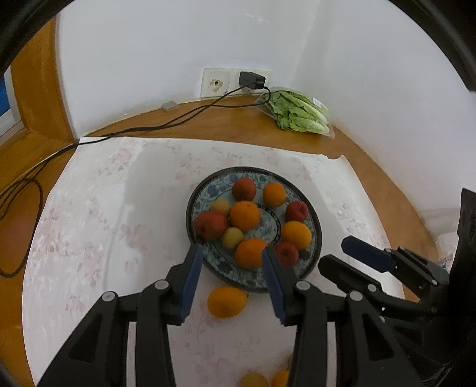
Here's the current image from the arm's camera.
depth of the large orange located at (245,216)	20 centimetres
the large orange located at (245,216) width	3 centimetres
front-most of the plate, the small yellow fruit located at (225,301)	the small yellow fruit
